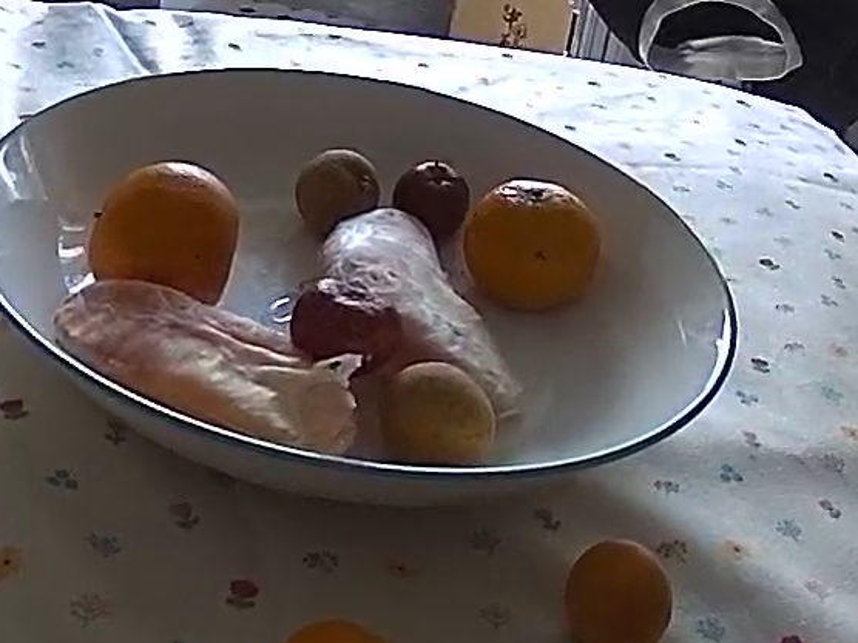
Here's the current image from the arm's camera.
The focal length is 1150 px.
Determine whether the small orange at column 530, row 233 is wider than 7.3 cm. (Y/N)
N
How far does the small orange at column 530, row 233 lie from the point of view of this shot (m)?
roughly 0.323 m
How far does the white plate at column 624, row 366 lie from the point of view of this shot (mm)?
roughly 305 mm
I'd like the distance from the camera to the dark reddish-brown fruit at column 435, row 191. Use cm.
roughly 35.4 cm
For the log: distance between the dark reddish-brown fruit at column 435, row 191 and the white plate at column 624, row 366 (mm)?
roughly 88 mm
